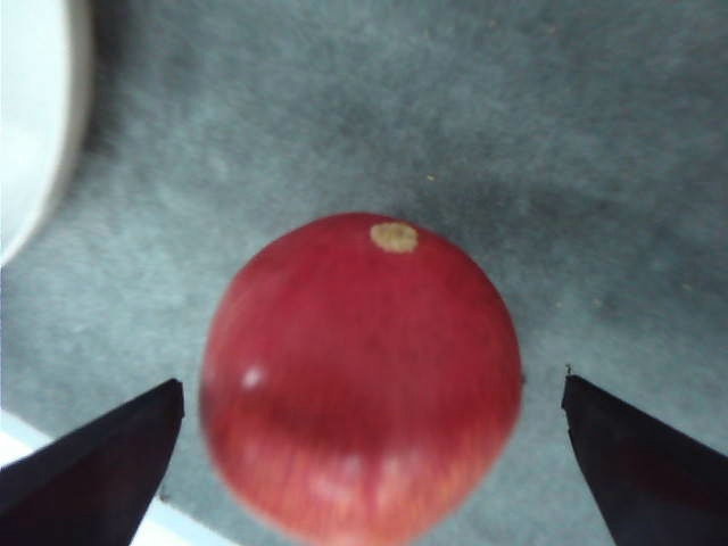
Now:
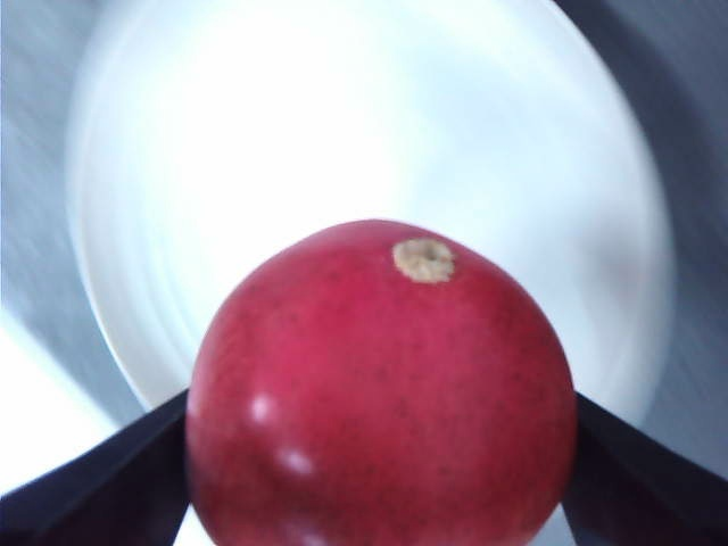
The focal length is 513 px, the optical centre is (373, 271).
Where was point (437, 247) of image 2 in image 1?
moved
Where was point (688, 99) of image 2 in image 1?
out of view
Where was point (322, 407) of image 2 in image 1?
moved
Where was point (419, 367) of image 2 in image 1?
moved
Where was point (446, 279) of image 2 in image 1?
moved
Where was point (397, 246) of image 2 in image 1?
moved
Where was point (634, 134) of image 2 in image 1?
out of view
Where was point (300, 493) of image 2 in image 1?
moved
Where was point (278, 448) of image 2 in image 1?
moved
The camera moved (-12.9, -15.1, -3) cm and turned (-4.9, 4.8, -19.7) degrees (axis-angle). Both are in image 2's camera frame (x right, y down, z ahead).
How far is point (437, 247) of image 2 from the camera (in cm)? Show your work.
Same point in image 1: it moved, so can't triangulate
Depth by eye ~ 8.8 cm
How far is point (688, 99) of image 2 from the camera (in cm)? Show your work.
Same point in image 1: out of view, so can't triangulate
Depth by eye ~ 15.2 cm
